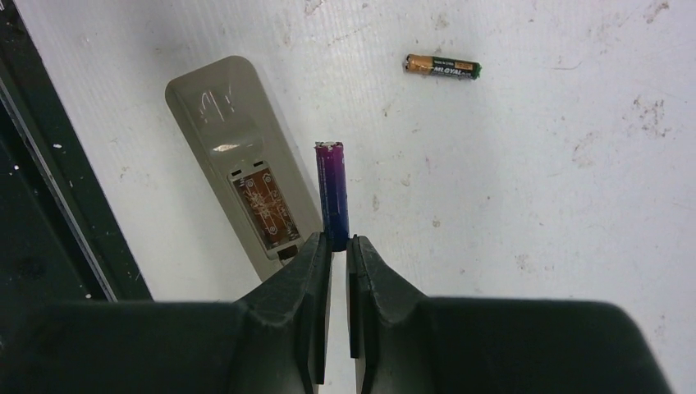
The photo places the surface at x=668, y=208 at a depth of ten inches.
Measured point to point, the surface at x=98, y=225 and the surface at x=379, y=275 are eight inches apart.
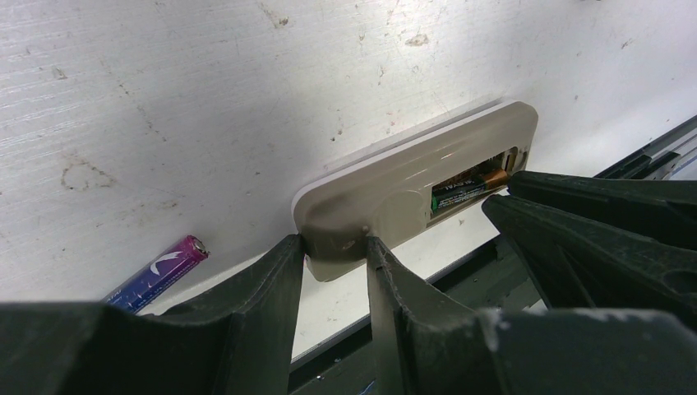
The photo places the surface at x=420, y=343 at a depth of two inches.
Measured point to point, the surface at x=251, y=79 and the surface at x=592, y=155 are eleven inches apart.
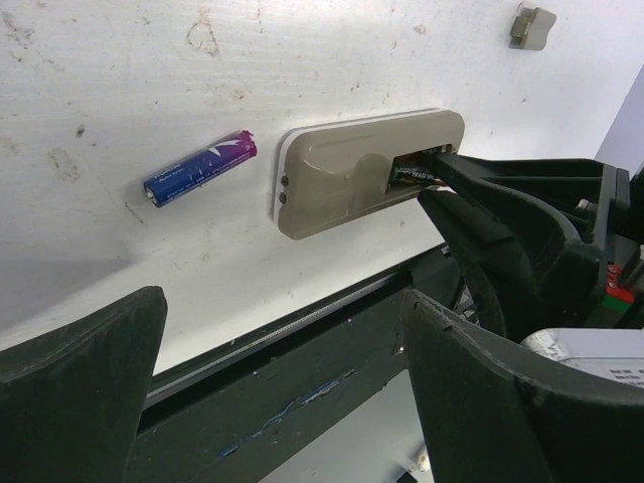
The photo places the surface at x=262, y=167 at a depth of seven inches.
Measured point to point, the surface at x=604, y=324 and the surface at x=382, y=294 are eight inches apart.
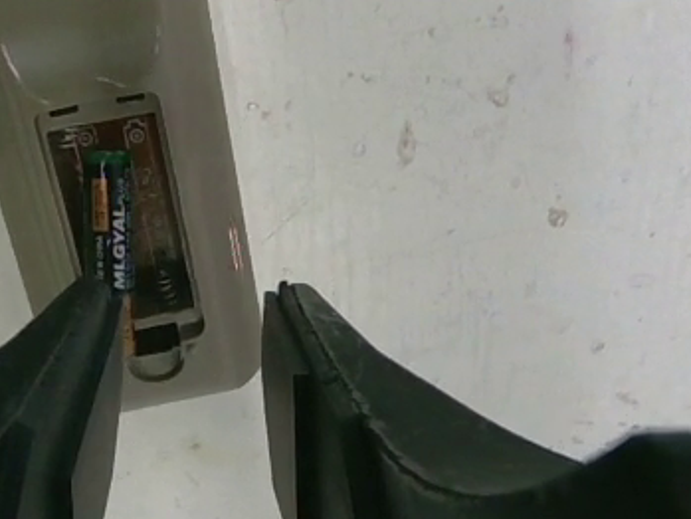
The photo places the surface at x=32, y=264 at a depth of seven inches.
Measured point to point, the surface at x=32, y=264 and the surface at x=676, y=4 are six inches apart.
